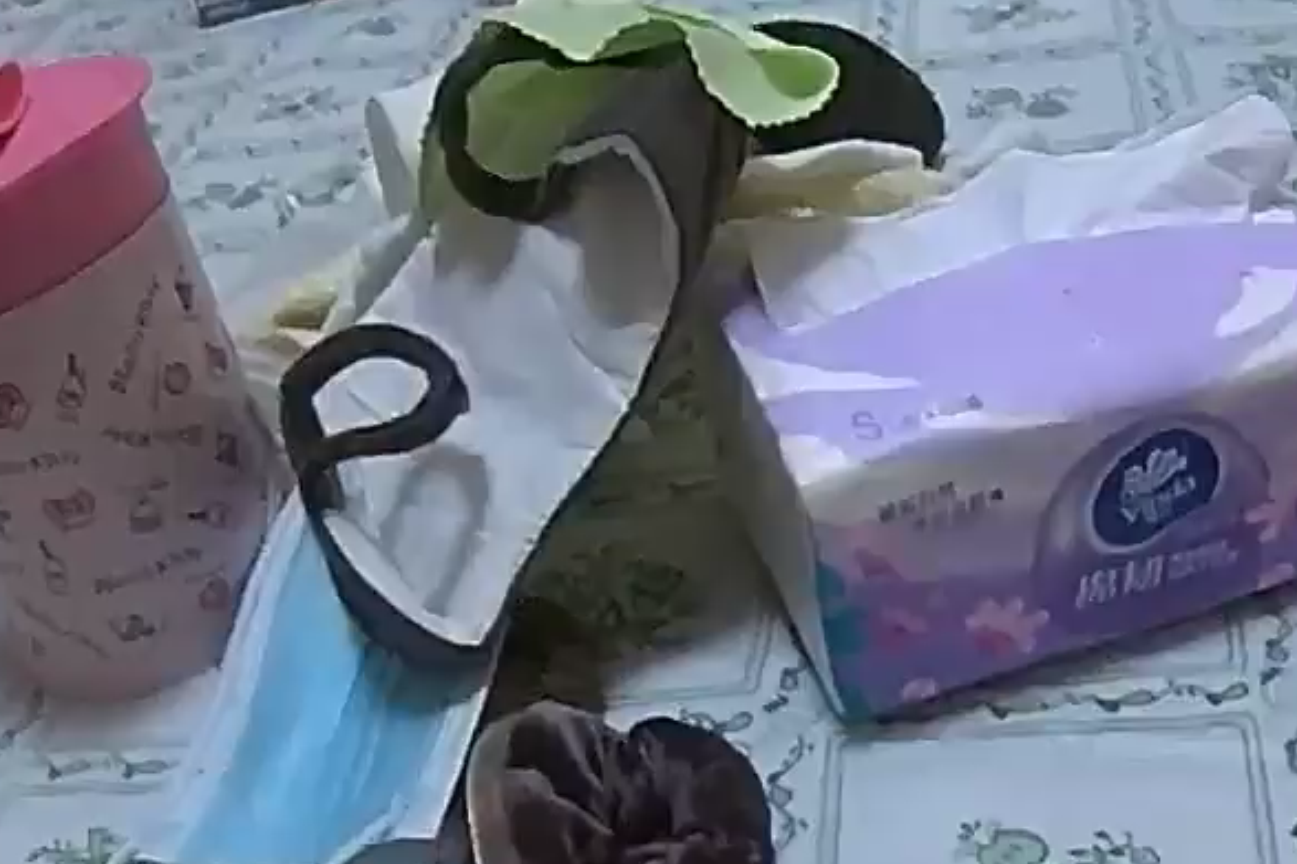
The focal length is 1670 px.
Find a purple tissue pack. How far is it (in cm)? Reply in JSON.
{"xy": [997, 469], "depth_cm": 30.0}
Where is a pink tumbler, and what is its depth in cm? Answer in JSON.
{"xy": [27, 299], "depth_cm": 31.7}
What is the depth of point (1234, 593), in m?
0.34
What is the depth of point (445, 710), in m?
0.32
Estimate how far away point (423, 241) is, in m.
0.39
